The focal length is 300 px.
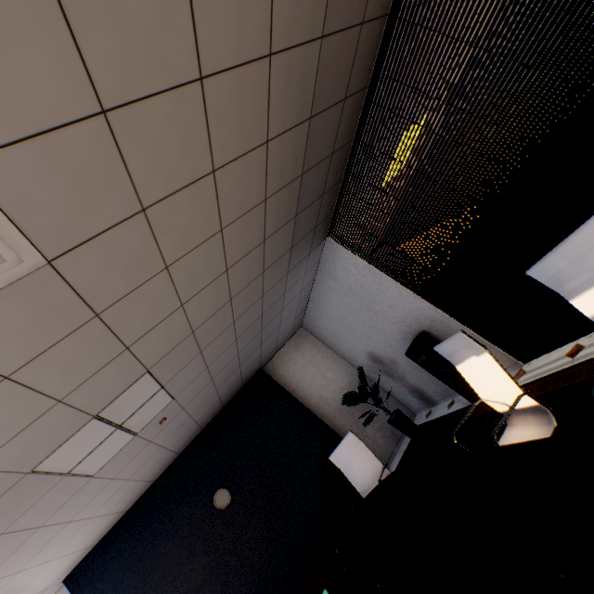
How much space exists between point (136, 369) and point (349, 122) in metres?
2.97

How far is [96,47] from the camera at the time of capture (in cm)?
105

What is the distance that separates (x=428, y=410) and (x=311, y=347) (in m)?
2.58

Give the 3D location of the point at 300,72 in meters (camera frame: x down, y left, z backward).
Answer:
(-1.46, -0.02, -1.94)

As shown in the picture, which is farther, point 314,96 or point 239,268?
point 239,268

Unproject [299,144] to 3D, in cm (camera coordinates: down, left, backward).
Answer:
(-124, -2, -242)

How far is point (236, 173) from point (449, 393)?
4789mm

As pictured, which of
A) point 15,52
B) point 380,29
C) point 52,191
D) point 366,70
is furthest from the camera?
point 366,70

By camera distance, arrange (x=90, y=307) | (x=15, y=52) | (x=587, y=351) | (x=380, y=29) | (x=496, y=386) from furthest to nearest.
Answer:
1. (x=587, y=351)
2. (x=380, y=29)
3. (x=496, y=386)
4. (x=90, y=307)
5. (x=15, y=52)

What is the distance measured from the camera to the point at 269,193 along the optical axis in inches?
98.3

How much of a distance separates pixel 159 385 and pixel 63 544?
2368 millimetres

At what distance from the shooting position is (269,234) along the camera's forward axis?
2930 mm

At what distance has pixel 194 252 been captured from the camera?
217 centimetres

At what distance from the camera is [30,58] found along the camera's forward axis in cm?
94

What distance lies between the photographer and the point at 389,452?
18.5 feet

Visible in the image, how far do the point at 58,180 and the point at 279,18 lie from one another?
1388 mm

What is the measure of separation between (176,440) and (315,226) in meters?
3.72

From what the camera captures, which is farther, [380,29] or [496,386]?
[380,29]

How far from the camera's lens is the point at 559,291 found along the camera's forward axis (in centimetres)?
164

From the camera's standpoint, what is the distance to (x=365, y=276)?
442 cm

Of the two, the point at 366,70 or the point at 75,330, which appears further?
the point at 366,70

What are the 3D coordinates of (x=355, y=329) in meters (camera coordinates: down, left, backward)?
(0.59, -1.09, -5.49)

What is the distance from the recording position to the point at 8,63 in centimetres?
91
